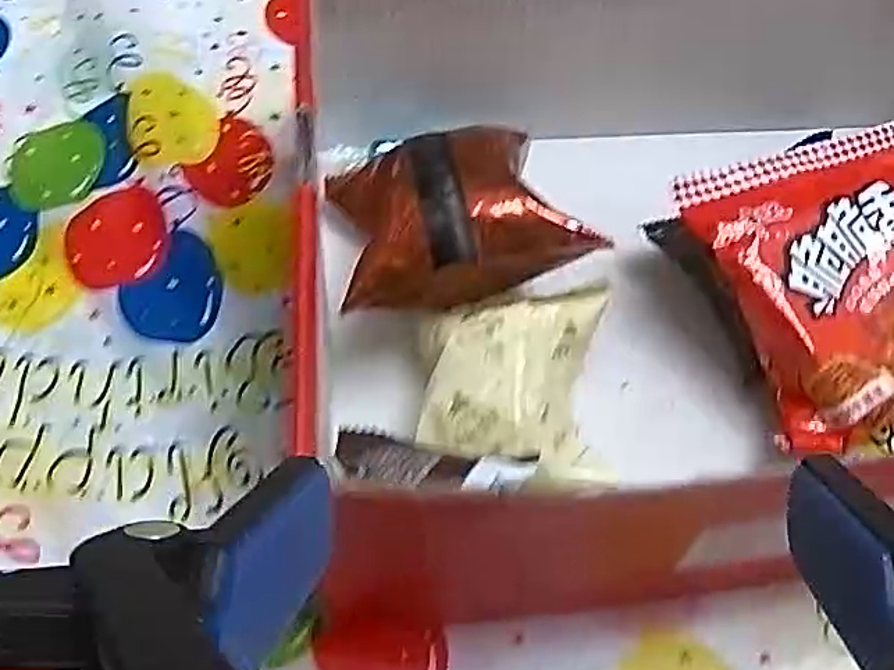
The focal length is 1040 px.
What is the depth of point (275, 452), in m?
0.336
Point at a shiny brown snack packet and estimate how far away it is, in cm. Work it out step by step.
Pixel: (445, 213)
Opposite edges: (440, 132), (482, 299)
Span in the image = √((482 − 440)² + (299 − 132)²) = 172 px
Physical span ≈ 6.0 cm
Depth = focal length × physical span / span in the image = 1040 × 6.0 / 172 = 36.3 cm
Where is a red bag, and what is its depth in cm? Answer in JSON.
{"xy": [823, 238], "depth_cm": 35.3}
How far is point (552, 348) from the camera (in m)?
0.333
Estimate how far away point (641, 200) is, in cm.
42.5
